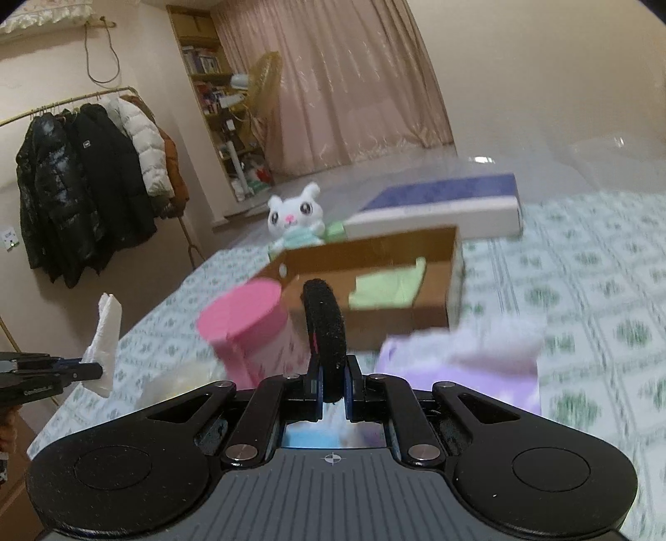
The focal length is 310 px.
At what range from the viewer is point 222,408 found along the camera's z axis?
8.2 centimetres

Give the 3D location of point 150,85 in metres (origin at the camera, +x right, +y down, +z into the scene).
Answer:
(-1.112, -1.233, 1.356)

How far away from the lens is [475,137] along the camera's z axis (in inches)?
44.85

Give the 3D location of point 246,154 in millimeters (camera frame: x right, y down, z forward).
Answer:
(-635, -977, 2083)

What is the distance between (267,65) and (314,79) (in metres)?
0.540

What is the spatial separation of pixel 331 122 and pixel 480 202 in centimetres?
182.6

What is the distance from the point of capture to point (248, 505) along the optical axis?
0.147 feet

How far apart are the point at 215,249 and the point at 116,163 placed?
1.023 metres

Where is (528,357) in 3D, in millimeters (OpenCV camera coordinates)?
(134, 48, 179)

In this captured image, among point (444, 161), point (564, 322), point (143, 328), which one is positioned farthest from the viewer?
point (444, 161)

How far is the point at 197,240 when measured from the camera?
177.8cm

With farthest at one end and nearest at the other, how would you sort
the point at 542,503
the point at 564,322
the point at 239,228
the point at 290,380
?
1. the point at 239,228
2. the point at 564,322
3. the point at 290,380
4. the point at 542,503

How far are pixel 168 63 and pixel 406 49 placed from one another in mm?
1553

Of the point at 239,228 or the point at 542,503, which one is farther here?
the point at 239,228

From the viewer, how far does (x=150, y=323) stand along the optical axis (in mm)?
659

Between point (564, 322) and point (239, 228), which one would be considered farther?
point (239, 228)

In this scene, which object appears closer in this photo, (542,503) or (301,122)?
(542,503)

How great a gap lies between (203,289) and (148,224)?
0.581m

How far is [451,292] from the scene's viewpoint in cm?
32.1

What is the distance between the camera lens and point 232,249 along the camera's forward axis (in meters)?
0.946

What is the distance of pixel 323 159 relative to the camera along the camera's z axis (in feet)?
7.165

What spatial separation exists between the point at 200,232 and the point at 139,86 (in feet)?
3.479

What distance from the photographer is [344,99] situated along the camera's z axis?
188.6 centimetres
